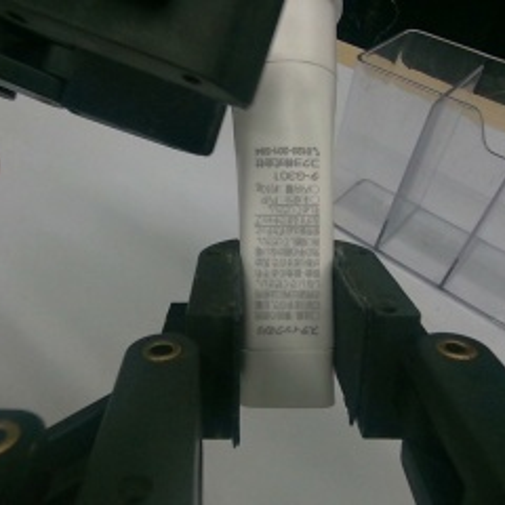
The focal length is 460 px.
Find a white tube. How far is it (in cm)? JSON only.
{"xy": [283, 179], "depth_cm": 8.2}
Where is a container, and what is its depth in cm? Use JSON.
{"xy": [493, 179], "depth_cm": 19.9}
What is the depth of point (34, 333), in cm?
21.4
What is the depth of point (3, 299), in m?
0.226
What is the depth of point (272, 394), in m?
0.085
